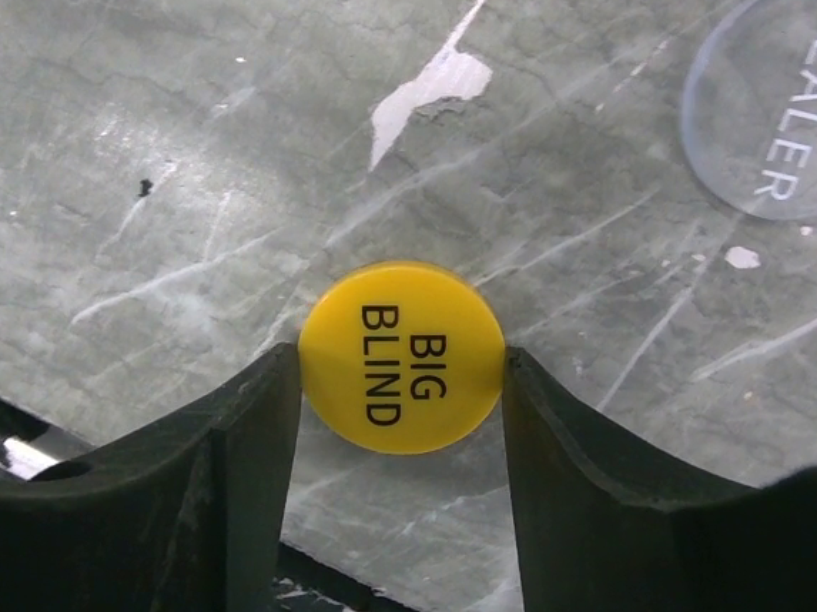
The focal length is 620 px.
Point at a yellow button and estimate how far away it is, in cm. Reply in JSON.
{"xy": [404, 355], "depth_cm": 14.5}
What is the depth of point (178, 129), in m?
0.135
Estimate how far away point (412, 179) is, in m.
0.139
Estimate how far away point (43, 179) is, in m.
0.138
